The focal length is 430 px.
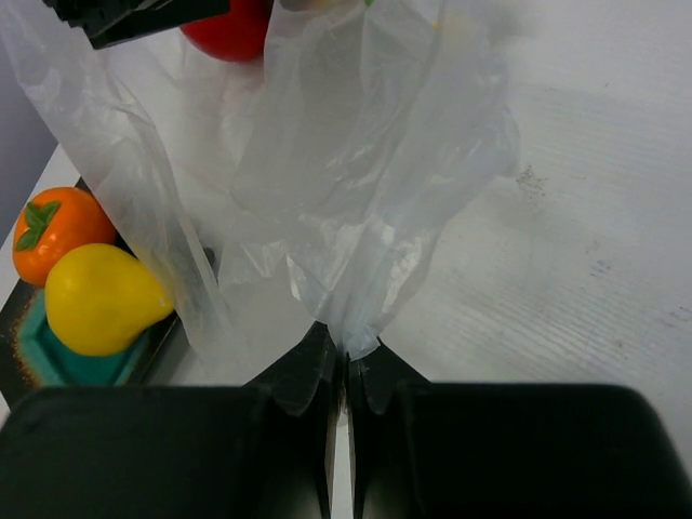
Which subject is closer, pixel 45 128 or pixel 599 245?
pixel 599 245

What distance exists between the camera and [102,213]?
341 millimetres

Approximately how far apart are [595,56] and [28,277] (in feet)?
1.32

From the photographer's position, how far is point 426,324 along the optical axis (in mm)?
232

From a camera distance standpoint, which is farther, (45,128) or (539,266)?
(45,128)

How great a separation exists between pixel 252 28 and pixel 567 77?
224 mm

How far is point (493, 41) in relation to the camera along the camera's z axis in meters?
0.26

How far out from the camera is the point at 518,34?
0.26 metres

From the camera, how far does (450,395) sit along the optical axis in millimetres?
33

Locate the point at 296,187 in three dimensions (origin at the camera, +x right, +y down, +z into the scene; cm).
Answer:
(-3.1, -4.7, 28.9)

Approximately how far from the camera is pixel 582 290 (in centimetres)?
20.3

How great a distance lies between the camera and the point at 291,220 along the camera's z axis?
0.918ft

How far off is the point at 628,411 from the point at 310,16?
0.34m

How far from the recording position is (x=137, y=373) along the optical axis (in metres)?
0.29

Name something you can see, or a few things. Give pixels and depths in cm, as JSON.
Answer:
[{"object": "plastic bag", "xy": [356, 161], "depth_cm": 27.3}]

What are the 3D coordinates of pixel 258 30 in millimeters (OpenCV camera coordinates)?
(-64, -174, 324)

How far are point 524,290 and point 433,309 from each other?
0.157ft

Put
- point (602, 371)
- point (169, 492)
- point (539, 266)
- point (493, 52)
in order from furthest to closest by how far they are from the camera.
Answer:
point (493, 52) > point (539, 266) > point (602, 371) > point (169, 492)
